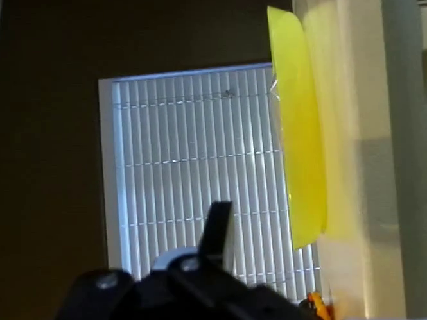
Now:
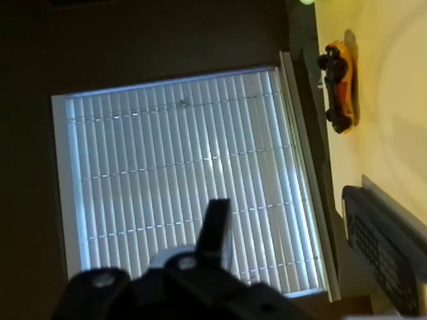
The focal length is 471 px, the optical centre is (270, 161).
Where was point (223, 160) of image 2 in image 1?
[266, 155]
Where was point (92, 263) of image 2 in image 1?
[131, 250]
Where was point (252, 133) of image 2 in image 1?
hidden
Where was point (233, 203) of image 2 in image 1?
[273, 201]
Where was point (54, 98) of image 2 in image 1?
[101, 81]
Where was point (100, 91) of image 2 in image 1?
[146, 76]
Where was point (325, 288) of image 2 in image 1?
hidden
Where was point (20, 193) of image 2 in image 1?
[66, 176]
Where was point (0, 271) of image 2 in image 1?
[46, 251]
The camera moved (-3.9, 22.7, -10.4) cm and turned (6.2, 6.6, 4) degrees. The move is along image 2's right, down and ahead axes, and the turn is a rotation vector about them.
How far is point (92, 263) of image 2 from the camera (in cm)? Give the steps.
Match in image 1: (131, 250)
Lens distortion: small
Corrected for the turn = (131, 250) rotated by (-6.2, -6.6, -4) degrees = (74, 321)
Parallax in y = 321 − 263 = 58 px
Pixels from centre = 321 − 161 = 160 px
Depth = (focal length × move down − pixels from centre × move ahead) ÷ parallax = (471 × 22.7 − 160 × (-10.4)) ÷ 58 = (10691.7 − (-1664)) ÷ 58 = 12355.7 ÷ 58 = 213.0 cm
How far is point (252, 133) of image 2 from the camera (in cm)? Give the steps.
Match in image 1: hidden, so can't triangulate
Depth by eye ≈ 233.1 cm
